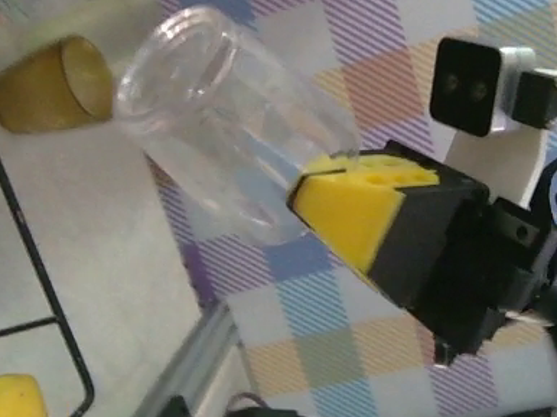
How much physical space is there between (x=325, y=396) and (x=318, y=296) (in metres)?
0.164

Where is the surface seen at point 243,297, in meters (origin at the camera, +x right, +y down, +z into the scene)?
(-0.050, 0.129, 0.831)

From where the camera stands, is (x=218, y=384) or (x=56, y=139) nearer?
(x=56, y=139)

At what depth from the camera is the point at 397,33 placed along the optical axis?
0.690 meters

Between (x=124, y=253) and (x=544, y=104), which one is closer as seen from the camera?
(x=544, y=104)

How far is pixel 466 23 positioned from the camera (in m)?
0.670

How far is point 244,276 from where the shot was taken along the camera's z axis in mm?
821

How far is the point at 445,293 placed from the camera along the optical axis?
0.243 m

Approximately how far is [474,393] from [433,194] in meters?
0.700

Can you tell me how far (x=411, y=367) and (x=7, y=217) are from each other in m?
0.590

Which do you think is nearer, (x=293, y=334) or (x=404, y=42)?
(x=404, y=42)

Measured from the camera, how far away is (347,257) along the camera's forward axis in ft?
0.708

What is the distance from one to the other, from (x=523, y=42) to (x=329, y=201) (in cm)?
56.5

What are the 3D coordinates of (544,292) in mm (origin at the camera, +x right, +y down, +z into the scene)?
(139, 44, 286)

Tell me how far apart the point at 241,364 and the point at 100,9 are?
0.522 metres

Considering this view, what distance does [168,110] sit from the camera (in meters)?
0.203

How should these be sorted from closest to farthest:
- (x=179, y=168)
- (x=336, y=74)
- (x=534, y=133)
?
1. (x=179, y=168)
2. (x=534, y=133)
3. (x=336, y=74)

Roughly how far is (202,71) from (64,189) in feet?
1.220

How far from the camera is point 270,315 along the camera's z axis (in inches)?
32.79

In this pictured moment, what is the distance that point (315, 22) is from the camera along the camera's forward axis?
27.75 inches

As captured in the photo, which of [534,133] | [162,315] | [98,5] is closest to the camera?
[534,133]

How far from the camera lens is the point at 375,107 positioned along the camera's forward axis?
2.364 feet

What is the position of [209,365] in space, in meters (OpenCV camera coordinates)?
(-0.085, 0.198, 0.729)
